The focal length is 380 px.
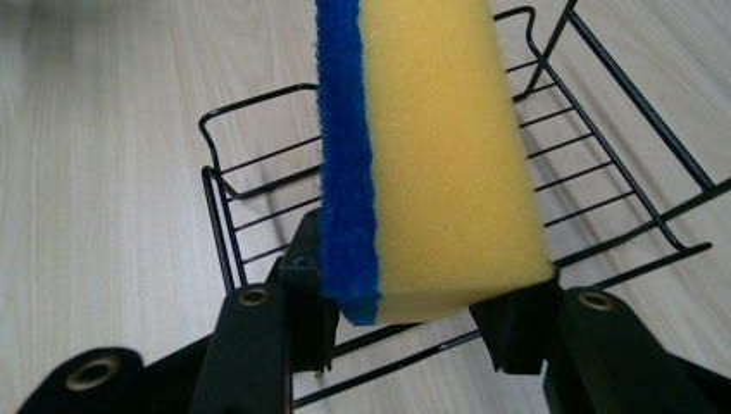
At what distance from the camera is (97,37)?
0.305 meters

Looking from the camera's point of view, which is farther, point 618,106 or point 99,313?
point 618,106

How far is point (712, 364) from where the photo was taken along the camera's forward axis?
17.9 cm

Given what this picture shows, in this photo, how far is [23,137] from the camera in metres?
0.272

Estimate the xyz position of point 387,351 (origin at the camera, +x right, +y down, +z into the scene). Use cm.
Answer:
(1.2, 7.5, 19.5)

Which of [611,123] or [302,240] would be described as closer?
[302,240]

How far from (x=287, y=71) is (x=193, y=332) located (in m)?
0.184

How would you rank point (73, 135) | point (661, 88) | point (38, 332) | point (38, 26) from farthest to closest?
point (38, 26), point (73, 135), point (661, 88), point (38, 332)

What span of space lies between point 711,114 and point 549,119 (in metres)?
0.097

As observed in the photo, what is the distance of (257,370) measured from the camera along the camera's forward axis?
54 mm

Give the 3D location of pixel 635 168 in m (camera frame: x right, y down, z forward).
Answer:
(0.160, -0.023, 0.220)

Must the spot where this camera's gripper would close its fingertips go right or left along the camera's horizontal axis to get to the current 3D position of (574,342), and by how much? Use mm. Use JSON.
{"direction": "right", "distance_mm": 26}

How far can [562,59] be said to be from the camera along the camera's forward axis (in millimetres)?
253

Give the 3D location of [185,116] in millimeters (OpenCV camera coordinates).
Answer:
(-127, -64, 265)

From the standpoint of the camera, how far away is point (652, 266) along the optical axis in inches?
5.70

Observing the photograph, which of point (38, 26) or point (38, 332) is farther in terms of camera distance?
point (38, 26)

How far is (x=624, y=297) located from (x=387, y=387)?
0.132 meters

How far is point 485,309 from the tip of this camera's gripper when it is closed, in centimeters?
3.8

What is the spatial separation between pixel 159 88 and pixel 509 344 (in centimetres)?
29.6

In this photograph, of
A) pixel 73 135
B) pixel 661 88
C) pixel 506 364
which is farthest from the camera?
pixel 73 135

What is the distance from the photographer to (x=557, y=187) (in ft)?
0.722

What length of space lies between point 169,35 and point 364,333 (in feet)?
0.904

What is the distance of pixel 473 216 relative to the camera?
60 mm

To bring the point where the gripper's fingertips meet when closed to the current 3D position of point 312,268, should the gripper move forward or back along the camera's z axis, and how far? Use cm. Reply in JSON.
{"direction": "back", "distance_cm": 3.6}

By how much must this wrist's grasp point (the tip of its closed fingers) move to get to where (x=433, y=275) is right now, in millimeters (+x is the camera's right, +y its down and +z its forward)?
(2, 4, -55)

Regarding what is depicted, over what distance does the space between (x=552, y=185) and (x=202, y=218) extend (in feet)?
0.696

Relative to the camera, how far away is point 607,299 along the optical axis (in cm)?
7.0
